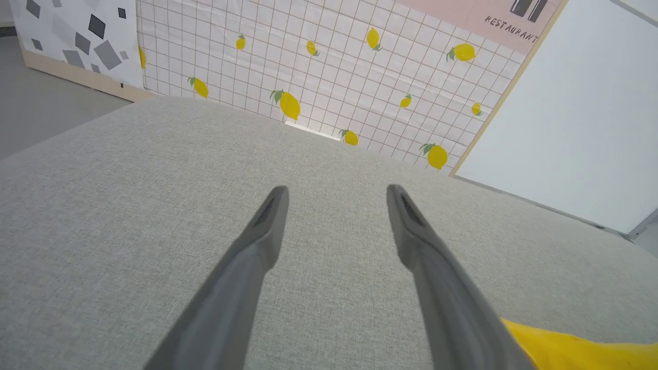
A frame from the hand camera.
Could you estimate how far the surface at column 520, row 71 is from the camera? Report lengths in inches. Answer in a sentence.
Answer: In camera coordinates, the surface at column 520, row 71 has a depth of 30 in.
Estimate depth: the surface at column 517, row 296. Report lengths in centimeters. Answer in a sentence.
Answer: The estimated depth of the surface at column 517, row 296 from the camera is 25 cm.
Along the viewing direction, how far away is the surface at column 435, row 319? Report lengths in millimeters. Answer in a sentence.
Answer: The z-distance from the camera to the surface at column 435, row 319 is 63 mm.
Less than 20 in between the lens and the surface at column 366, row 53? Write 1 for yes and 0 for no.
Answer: 0
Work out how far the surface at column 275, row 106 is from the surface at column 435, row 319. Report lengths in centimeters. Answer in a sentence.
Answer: The distance separating the surface at column 275, row 106 and the surface at column 435, row 319 is roughly 93 cm.
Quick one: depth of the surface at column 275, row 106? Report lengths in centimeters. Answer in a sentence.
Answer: The distance between the lens and the surface at column 275, row 106 is 92 cm.
